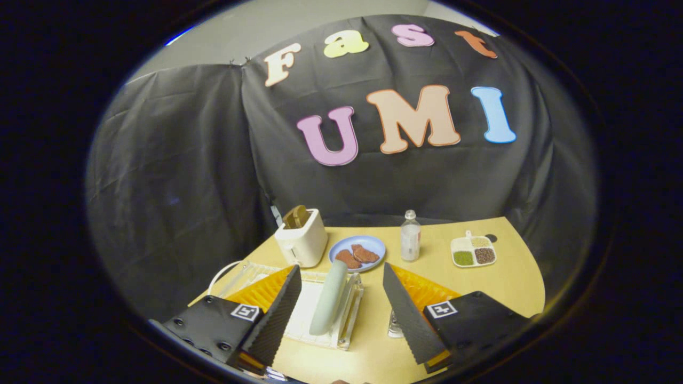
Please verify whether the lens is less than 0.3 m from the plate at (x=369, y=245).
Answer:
no
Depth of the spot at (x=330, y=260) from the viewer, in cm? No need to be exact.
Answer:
58 cm
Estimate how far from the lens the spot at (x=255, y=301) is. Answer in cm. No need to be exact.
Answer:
8 cm
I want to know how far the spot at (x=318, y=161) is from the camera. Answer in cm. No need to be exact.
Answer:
89 cm
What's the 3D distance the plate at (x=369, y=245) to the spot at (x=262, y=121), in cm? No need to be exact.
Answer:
96 cm
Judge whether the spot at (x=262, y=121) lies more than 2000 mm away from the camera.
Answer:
no
